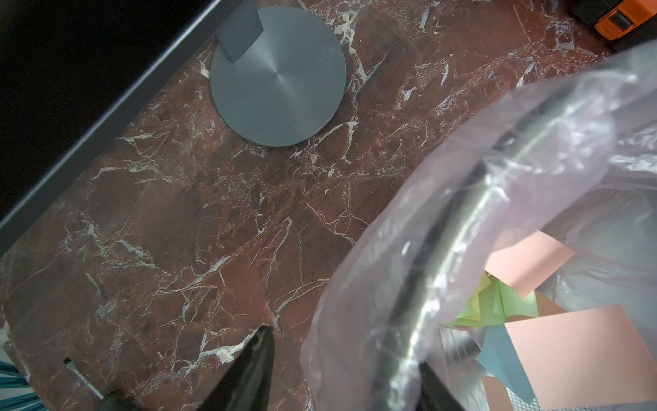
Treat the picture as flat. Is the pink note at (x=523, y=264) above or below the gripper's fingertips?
In the picture, the pink note at (x=523, y=264) is above the gripper's fingertips.

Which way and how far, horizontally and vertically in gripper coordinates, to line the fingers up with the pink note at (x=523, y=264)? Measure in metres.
Go 0.163 m to the right and 0.041 m down.

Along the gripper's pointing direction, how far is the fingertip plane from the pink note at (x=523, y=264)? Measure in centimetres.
8.7 cm from the fingertips.

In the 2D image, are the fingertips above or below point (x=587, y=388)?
In the 2D image, the fingertips are above point (x=587, y=388).

